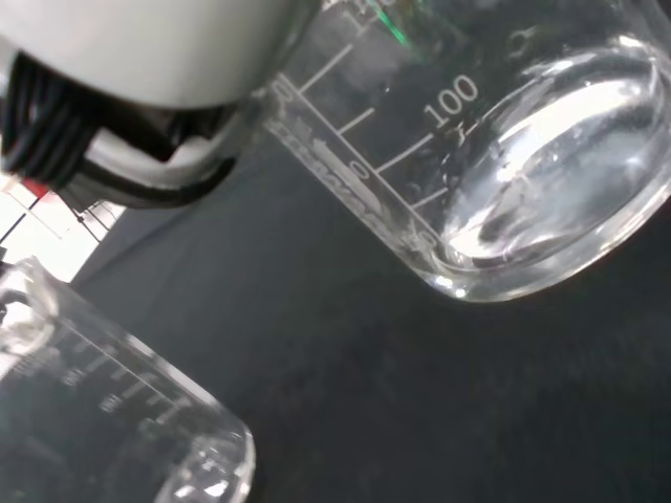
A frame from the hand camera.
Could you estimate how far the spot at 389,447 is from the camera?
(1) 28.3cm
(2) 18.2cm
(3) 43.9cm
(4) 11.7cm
2
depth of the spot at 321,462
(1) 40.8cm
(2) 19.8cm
2
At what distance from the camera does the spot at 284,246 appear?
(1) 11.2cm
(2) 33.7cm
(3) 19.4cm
2
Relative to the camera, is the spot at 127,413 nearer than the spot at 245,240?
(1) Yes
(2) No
1
